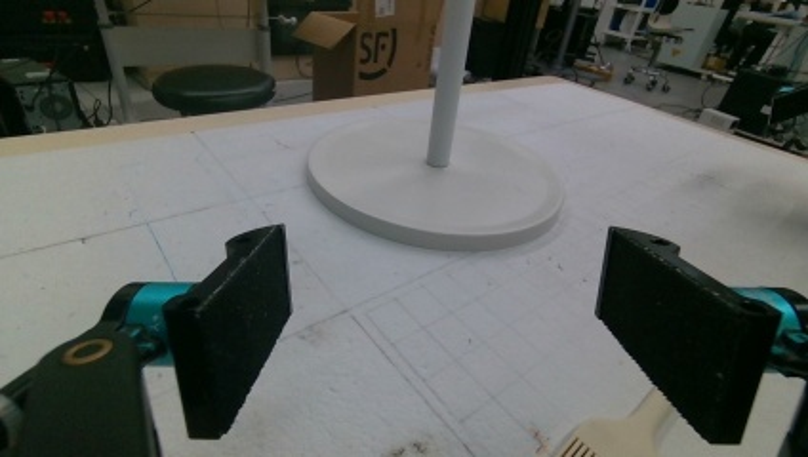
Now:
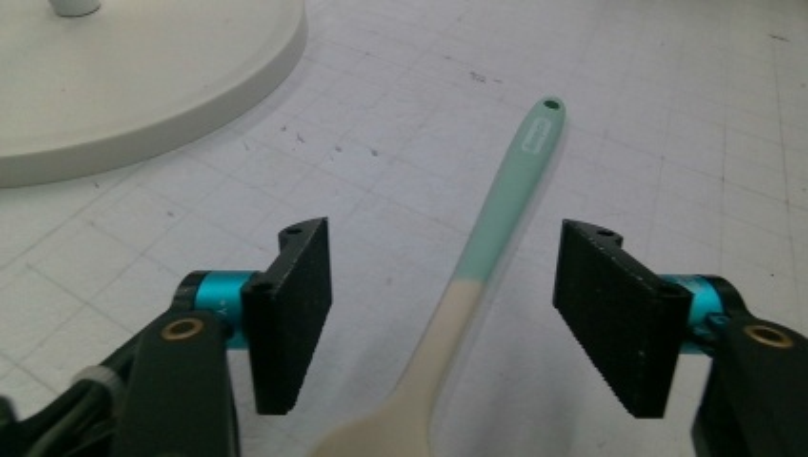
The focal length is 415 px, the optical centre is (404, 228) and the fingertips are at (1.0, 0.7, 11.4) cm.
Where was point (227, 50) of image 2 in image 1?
[520, 206]
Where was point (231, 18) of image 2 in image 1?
[520, 188]
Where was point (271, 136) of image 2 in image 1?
[542, 260]
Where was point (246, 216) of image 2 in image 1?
[531, 300]
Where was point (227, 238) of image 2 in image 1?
[521, 308]
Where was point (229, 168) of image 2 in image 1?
[519, 271]
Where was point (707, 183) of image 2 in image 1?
out of view
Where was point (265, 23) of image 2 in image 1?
[540, 196]
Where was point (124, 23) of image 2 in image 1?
[461, 176]
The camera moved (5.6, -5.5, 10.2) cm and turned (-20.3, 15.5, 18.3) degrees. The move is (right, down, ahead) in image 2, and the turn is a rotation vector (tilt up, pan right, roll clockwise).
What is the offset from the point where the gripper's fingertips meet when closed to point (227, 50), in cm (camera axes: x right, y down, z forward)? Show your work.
In image 1: (520, 206)
Lens distortion: small
With the camera's turn undone = (520, 206) rotated by (20.3, -15.5, -18.3) degrees = (373, 34)
Shift in x = 373 − 227 = 146 px
Pixels from centre = 373 − 404 = -31 px
Depth = (focal length × move right − pixels from centre × move ahead) / shift = (415 × 5.6 − (-31) × 10.2) / 146 = (2324 − (-316.2)) / 146 = 2640.2 / 146 = 18.1 cm
Right of the camera ≈ -7.8 cm
Down from the camera ≈ -7.9 cm
Offset = (right, down, depth) − fingertips = (-7.8, -7.9, 18.1) − (1.0, 0.7, 11.4) = (-8.8, -8.6, 6.7) cm
Would the fingertips close on that exact spot? no
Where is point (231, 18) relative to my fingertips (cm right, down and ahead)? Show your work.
In image 1: (520, 188)
Lens distortion: small
With the camera's turn undone = (520, 188) rotated by (20.3, -15.5, -18.3) degrees = (367, 13)
Shift in x = 367 − 231 = 136 px
Pixels from centre = 367 − 404 = -37 px
Depth = (focal length × move right − pixels from centre × move ahead) / shift = (415 × 5.6 − (-37) × 10.2) / 136 = (2324 − (-377.4)) / 136 = 2701.4 / 136 = 19.9 cm
Right of the camera ≈ -8.4 cm
Down from the camera ≈ -10.2 cm
Offset = (right, down, depth) − fingertips = (-8.4, -10.2, 19.9) − (1.0, 0.7, 11.4) = (-9.4, -10.9, 8.5) cm
Would the fingertips close on that exact spot? no
